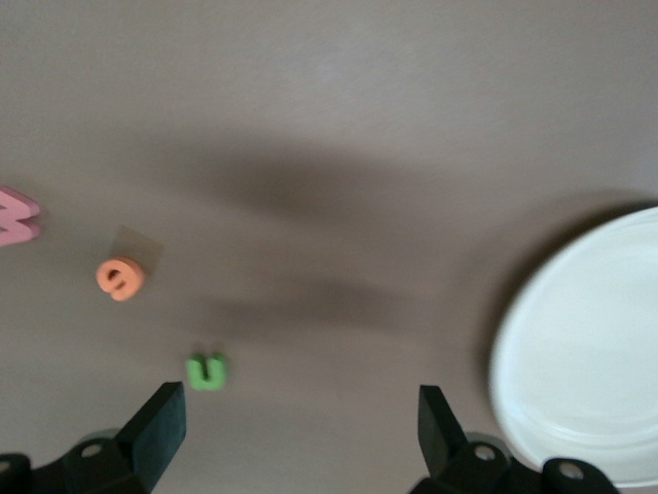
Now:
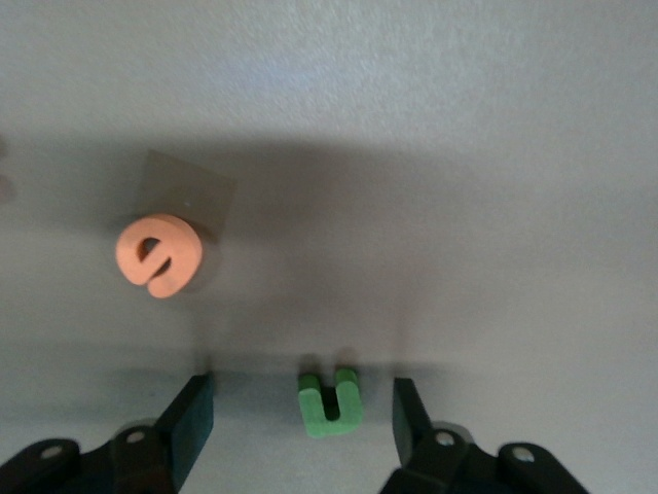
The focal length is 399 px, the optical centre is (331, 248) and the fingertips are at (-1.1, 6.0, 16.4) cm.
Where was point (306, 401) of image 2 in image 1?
[192, 368]
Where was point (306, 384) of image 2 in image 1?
[193, 358]
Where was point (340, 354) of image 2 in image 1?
[216, 344]
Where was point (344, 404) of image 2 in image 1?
[215, 373]
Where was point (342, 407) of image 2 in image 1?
[214, 374]
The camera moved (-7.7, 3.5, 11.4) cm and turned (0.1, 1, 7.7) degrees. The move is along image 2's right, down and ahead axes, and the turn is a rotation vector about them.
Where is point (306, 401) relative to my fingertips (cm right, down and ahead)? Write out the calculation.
In image 1: (192, 368)
Lens distortion: small
Without the rotation = (192, 368) rotated by (-0.1, -1, -7.7) degrees = (202, 388)
Shift in x = 202 − 306 = -104 px
Pixels from centre = 202 − 331 = -129 px
Depth = (focal length × move right − pixels from centre × move ahead) / shift = (399 × (-7.7) − (-129) × 11.4) / (-104) = (-3072.3 − (-1470.6)) / (-104) = -1601.7 / (-104) = 15.4 cm
Right of the camera = (x − centre x) × depth / focal length = (306 − 331) × 15.4 / 399 = -1.0 cm
Down from the camera = (y − centre y) × depth / focal length = (401 − 248) × 15.4 / 399 = 5.9 cm
From the fingertips = (right, down, depth) − fingertips = (-1.0, 5.9, 15.4) − (-1.1, 6.0, 16.4) = (0.1, -0.1, -1.0) cm
Would the fingertips close on that exact spot? yes
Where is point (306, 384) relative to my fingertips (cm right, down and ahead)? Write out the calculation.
In image 1: (193, 358)
Lens distortion: small
Without the rotation = (193, 358) rotated by (-0.1, -1, -7.7) degrees = (201, 377)
Shift in x = 201 − 306 = -105 px
Pixels from centre = 201 − 331 = -130 px
Depth = (focal length × move right − pixels from centre × move ahead) / shift = (399 × (-7.7) − (-130) × 11.4) / (-105) = (-3072.3 − (-1482)) / (-105) = -1590.3 / (-105) = 15.1 cm
Right of the camera = (x − centre x) × depth / focal length = (306 − 331) × 15.1 / 399 = -0.9 cm
Down from the camera = (y − centre y) × depth / focal length = (384 − 248) × 15.1 / 399 = 5.1 cm
From the fingertips = (right, down, depth) − fingertips = (-0.9, 5.1, 15.1) − (-1.1, 6.0, 16.4) = (0.2, -0.9, -1.3) cm
Would the fingertips close on that exact spot? yes
